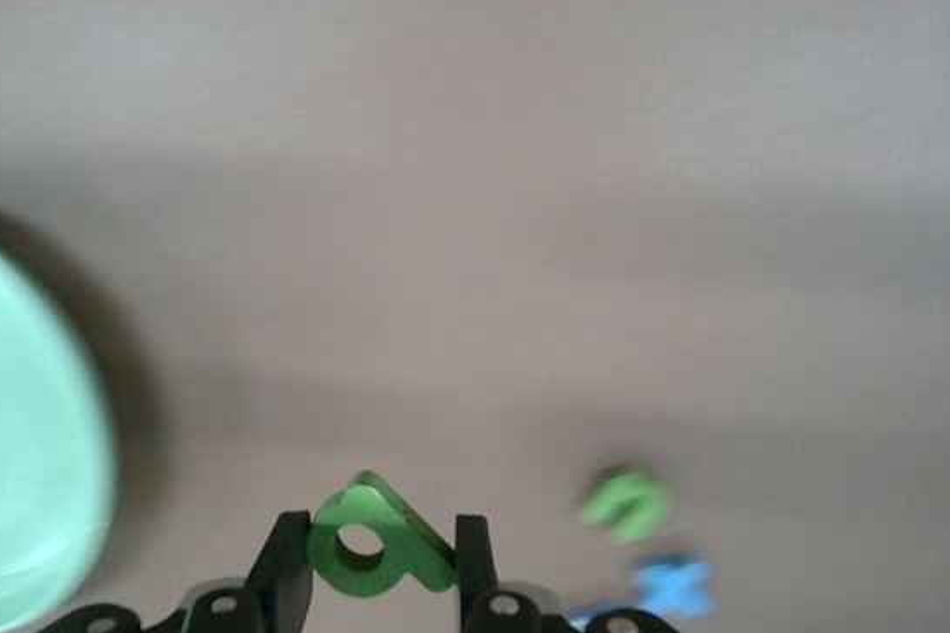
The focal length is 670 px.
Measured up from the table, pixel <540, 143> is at 0.0 cm.
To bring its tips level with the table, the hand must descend 10.6 cm.
